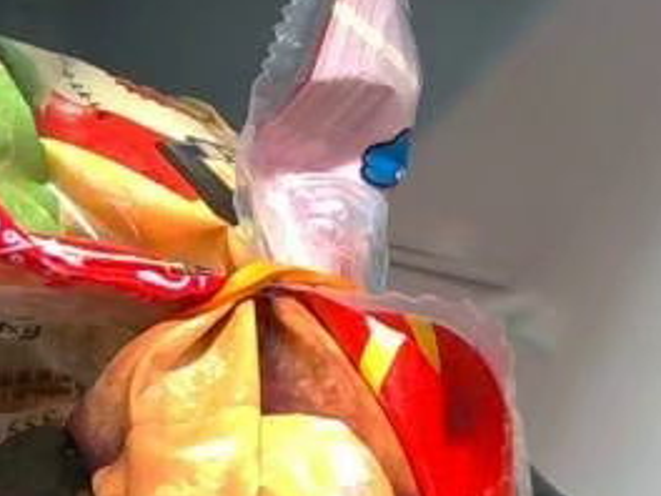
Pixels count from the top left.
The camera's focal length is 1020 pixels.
How far is pixel 121,286 from me, looking through this camera? Answer in cm.
8.5
Okay, pixel 552,229 versus pixel 286,417: which one's closer to the camera?
pixel 286,417
Distance of pixel 349,156 from camera < 7 cm? Write 1 for yes and 0 for no.
0
If I'm looking through this camera, how far away is pixel 146,351? Answer in cm.
7.7
